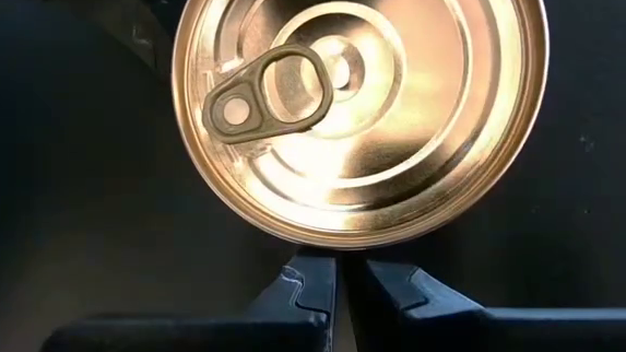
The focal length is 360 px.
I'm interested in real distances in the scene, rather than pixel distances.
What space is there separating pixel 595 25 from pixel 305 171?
0.11 meters

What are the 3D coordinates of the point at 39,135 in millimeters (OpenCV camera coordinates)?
(-128, -19, 165)

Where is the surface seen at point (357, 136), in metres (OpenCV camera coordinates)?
(0.012, -0.011, 0.098)

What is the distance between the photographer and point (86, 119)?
6.27 inches

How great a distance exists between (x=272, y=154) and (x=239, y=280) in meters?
0.07

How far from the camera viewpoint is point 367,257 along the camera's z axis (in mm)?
81

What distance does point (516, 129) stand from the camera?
8.3 centimetres

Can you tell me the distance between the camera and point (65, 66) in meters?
0.16

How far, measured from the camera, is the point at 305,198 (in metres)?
0.09

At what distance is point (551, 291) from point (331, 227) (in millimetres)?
82

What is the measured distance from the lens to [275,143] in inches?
3.82

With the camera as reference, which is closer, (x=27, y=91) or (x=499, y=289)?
(x=499, y=289)

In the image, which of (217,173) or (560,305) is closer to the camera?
(217,173)

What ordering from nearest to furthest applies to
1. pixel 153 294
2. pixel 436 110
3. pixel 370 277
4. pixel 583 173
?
1. pixel 370 277
2. pixel 436 110
3. pixel 583 173
4. pixel 153 294

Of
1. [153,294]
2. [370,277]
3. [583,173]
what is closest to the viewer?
[370,277]

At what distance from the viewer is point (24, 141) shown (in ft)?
0.55

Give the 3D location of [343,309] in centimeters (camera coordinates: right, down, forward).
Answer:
(1.1, 4.8, 12.6)

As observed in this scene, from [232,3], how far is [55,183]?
12.8 centimetres

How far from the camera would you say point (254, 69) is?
85 mm

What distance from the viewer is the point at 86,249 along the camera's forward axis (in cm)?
15.5

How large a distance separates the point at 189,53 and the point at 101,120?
0.09 metres

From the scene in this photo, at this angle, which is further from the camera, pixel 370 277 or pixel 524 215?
pixel 524 215

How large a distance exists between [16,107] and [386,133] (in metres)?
0.18
